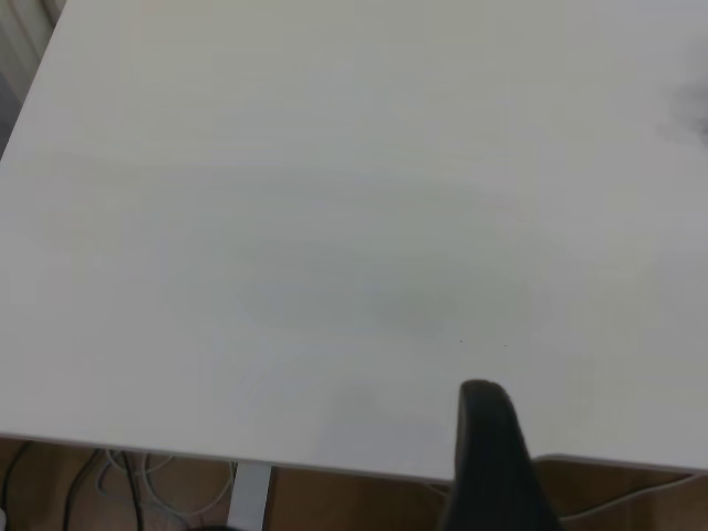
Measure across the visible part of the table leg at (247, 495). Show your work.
Actual size: about 7.4 cm
Endpoints: (231, 493), (266, 499)
Size in the image = sqrt((266 - 231)^2 + (499 - 493)^2) = 36 px
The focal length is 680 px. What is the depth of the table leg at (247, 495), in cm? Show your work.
Depth = focal length * actual size / size in the image = 680 * 7.4 / 36 = 139.8 cm
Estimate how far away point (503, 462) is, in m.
0.10
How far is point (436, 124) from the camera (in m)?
0.58
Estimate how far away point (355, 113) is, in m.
0.59
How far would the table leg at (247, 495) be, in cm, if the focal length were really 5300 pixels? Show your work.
Depth = focal length * actual size / size in the image = 5300 * 7.4 / 36 = 1089.4 cm
